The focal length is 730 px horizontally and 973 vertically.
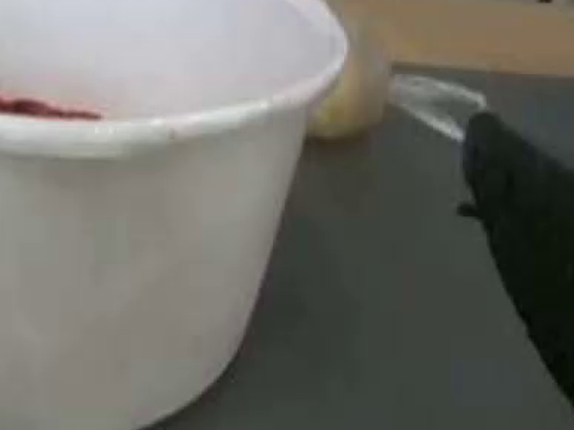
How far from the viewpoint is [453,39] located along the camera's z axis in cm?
69.7

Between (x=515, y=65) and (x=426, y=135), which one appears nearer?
(x=426, y=135)

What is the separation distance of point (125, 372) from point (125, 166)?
5.9 centimetres

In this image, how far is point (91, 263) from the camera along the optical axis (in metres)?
0.18

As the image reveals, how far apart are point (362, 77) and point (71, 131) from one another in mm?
299

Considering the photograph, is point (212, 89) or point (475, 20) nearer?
point (212, 89)

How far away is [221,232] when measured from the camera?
211mm

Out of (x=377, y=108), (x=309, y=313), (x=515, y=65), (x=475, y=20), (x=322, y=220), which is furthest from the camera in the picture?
(x=475, y=20)

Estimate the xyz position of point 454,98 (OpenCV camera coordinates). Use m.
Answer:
(0.103, -0.057, 0.488)

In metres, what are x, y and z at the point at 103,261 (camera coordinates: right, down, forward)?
(-0.048, 0.009, 0.186)

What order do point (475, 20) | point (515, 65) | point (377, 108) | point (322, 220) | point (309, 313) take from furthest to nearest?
1. point (475, 20)
2. point (515, 65)
3. point (377, 108)
4. point (322, 220)
5. point (309, 313)

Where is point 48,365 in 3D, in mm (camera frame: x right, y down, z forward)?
(-67, 32, 197)

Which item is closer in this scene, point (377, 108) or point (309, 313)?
point (309, 313)

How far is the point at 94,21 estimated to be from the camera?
0.34m

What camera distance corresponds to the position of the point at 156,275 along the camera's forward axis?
0.20 m

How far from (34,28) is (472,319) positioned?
0.739ft

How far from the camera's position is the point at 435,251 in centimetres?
36.6

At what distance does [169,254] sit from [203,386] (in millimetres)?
58

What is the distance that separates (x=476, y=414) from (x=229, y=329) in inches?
3.74

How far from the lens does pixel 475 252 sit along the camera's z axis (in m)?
0.37

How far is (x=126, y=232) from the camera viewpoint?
184mm

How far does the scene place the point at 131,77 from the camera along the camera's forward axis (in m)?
0.35
